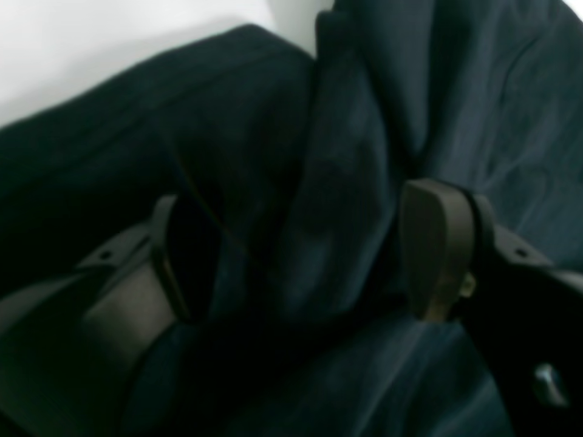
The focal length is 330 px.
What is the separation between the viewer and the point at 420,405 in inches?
5.22

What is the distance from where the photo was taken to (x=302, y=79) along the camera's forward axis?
122 millimetres

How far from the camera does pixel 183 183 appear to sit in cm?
10.5

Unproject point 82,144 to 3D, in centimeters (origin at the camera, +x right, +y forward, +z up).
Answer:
(-6.7, 11.2, 2.4)

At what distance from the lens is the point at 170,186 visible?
104mm

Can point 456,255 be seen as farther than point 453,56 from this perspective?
No

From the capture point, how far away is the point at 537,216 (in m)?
0.153

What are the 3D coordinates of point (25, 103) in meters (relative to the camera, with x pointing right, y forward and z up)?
(-0.081, 0.108, 0.035)

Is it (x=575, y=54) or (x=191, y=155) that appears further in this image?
(x=575, y=54)

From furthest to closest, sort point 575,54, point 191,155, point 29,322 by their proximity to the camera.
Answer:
point 575,54 > point 191,155 > point 29,322

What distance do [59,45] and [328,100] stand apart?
87 millimetres

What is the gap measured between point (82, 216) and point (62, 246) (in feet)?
0.033

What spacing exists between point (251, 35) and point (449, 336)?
146 mm

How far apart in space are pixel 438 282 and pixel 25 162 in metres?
0.125

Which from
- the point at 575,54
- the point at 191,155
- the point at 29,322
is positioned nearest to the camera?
the point at 29,322

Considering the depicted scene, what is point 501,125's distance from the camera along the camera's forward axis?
0.148 meters

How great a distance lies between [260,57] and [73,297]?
4.04 inches

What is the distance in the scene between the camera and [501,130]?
14.8cm

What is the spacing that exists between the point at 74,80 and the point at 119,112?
16 mm

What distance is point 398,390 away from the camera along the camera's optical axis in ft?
0.443

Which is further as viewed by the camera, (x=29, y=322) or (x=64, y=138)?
(x=64, y=138)

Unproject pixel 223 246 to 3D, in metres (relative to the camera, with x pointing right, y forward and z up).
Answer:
(-0.021, 0.108, -0.009)

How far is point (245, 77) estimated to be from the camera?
12.6 centimetres
